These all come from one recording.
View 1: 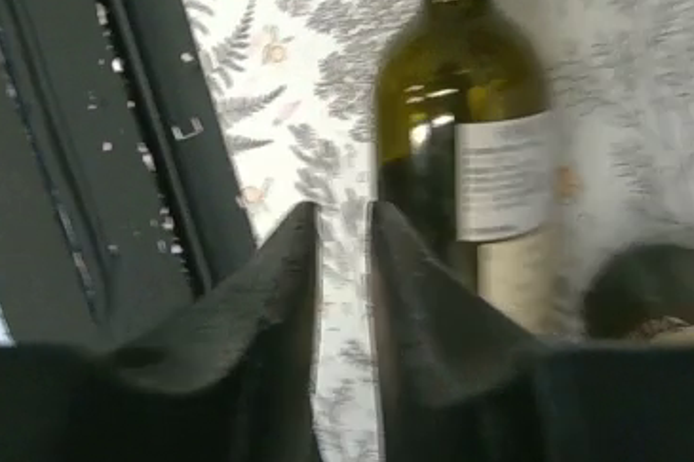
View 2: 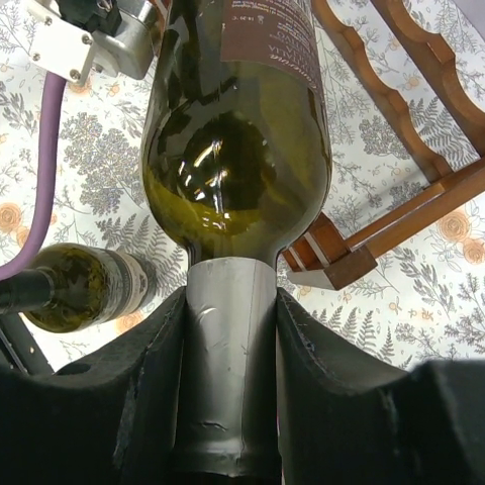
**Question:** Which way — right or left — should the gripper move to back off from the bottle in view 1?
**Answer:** left

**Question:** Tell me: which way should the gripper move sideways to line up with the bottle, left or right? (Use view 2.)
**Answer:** left

